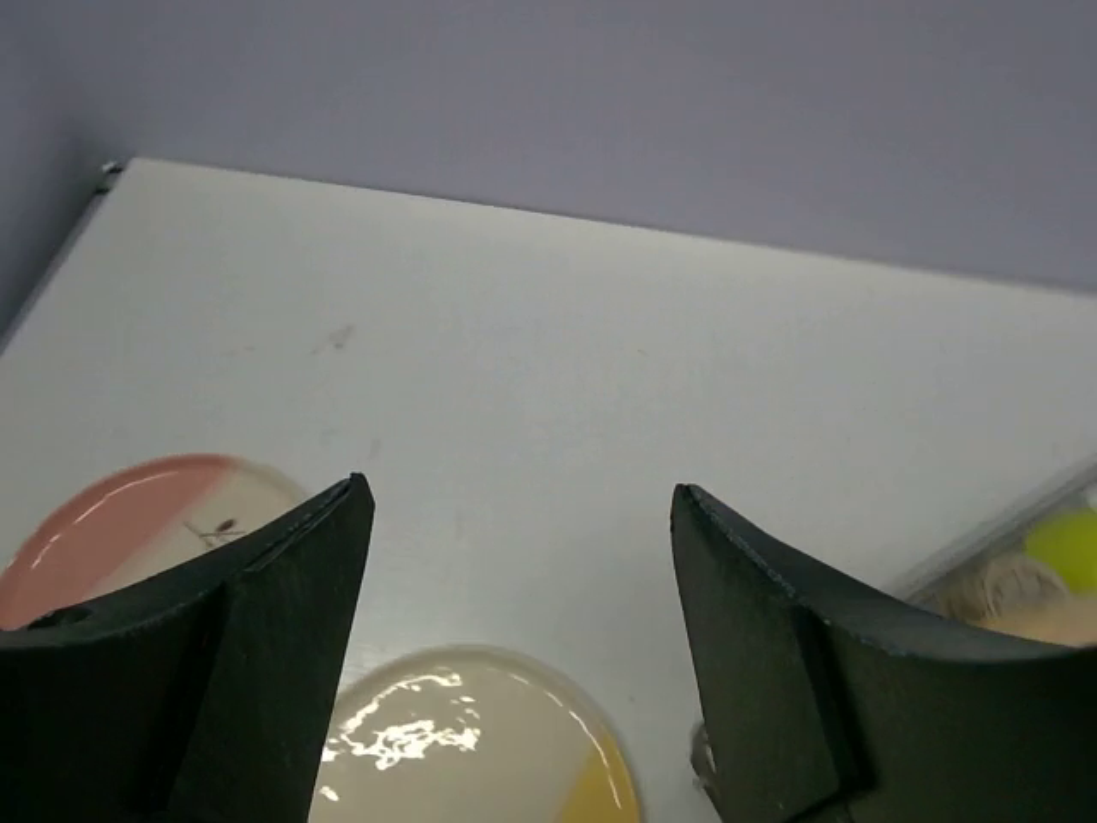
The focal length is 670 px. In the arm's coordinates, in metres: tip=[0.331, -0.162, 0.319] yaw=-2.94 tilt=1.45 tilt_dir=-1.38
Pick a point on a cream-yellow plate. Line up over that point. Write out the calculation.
Cream-yellow plate: pixel (455, 736)
Where the gripper would land: (479, 712)
Offset right in the picture ≈ -0.013 m
Offset up in the picture ≈ -0.014 m
Picture right, in the arm's axes = (cos(yaw), sin(yaw)) = (cos(-2.94), sin(-2.94)) = (-0.980, -0.200)
Picture up, in the arm's axes = (-sin(yaw), cos(yaw)) = (0.200, -0.980)
Move = offset right × picture right + offset up × picture up = -0.013 × (-0.980, -0.200) + (-0.014) × (0.200, -0.980) = (0.010, 0.016) m
Goal = tip + move = (0.331, -0.162) + (0.010, 0.016) = (0.341, -0.146) m
Distance to move = √(0.010² + 0.016²) = 0.019 m
Lined up before moving (within 0.02 m)? 0.019 < 0.02, so yes
